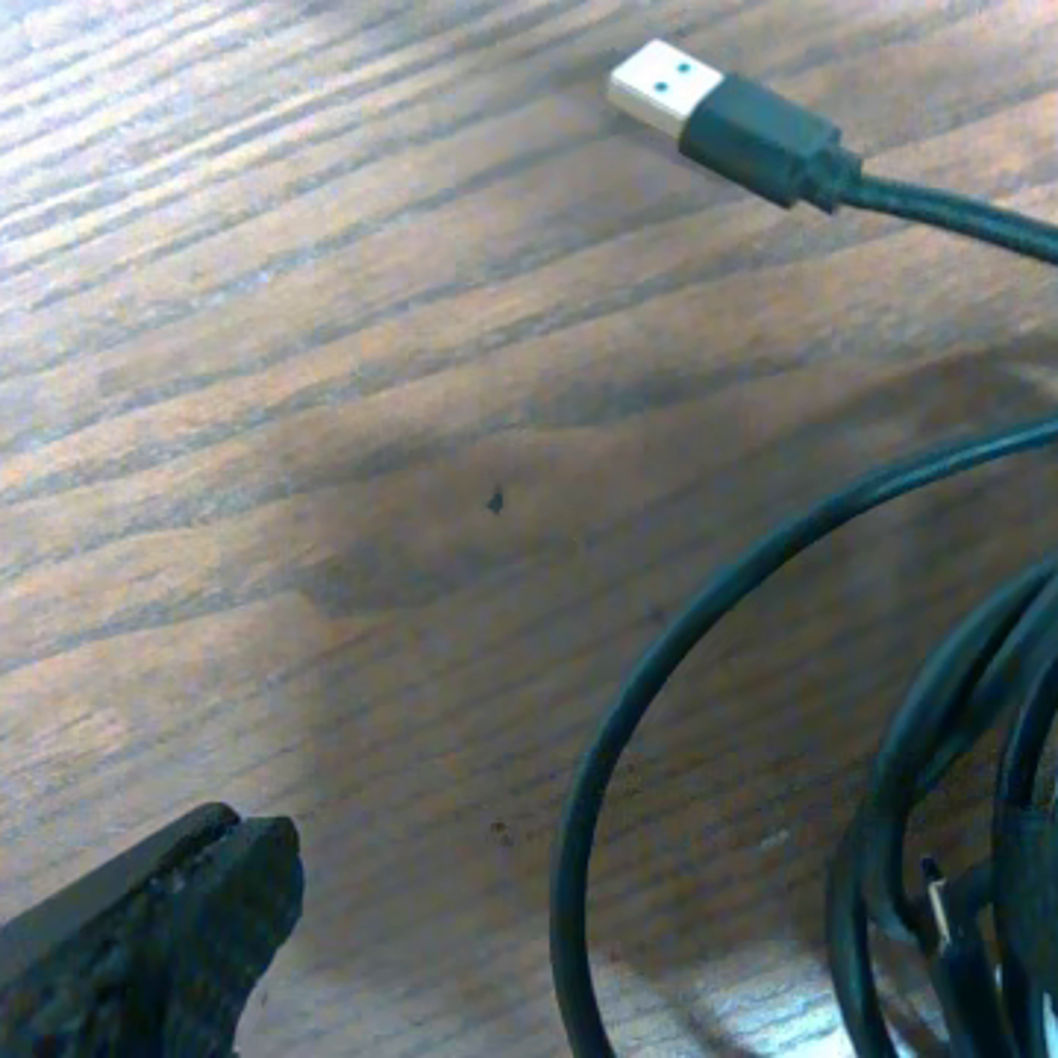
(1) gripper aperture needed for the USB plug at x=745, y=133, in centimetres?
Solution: 1.5 cm
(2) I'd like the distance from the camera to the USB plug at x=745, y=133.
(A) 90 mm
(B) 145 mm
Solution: B
